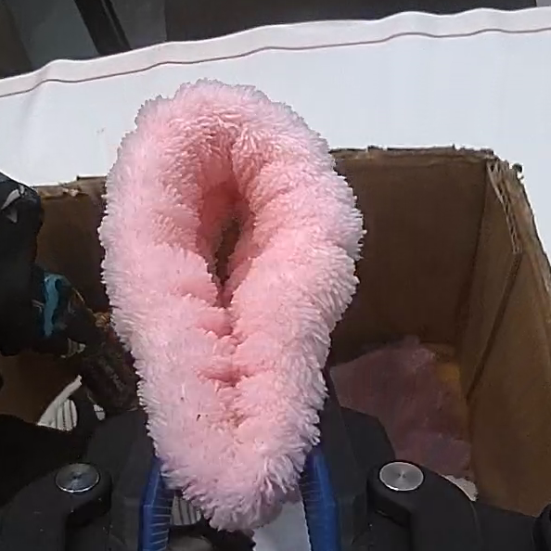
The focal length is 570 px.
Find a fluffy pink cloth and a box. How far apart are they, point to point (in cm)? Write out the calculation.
Fluffy pink cloth: at (228, 356), depth ≈ 9.2 cm
Box: at (455, 273), depth ≈ 23.5 cm
Difference across the image ≈ 9.7 cm
Depth difference = 23.5 − 9.2 = 14.3 cm
Straight-line distance = √(difference across the image² + depth difference²) = √(9.7² + 14.3²) = 17.3 cm
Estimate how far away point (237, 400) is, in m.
0.088
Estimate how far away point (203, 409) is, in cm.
8.6
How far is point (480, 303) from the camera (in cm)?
22.3
